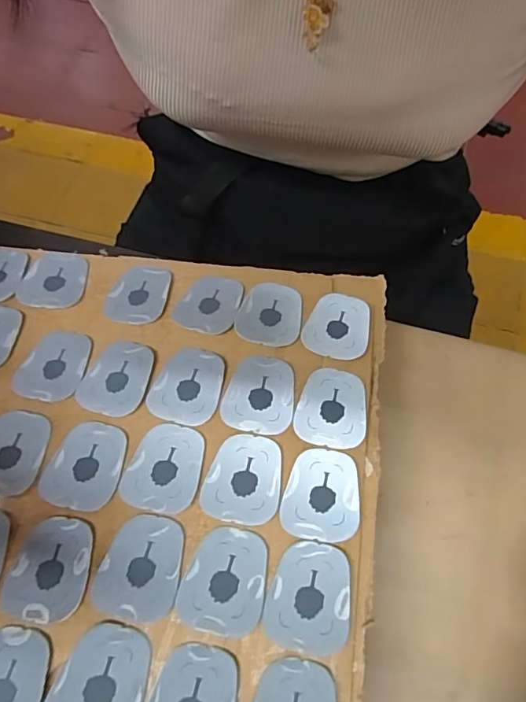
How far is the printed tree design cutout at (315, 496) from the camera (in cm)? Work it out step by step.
Edge pixels: (319, 448), (319, 542)
Real size ≈ 4.1 cm
Apparent size = 542 - 448 = 94 px
Focal length ≈ 480 px
Depth = focal length × real size / apparent size = 480 × 4.1 / 94 = 20.9 cm
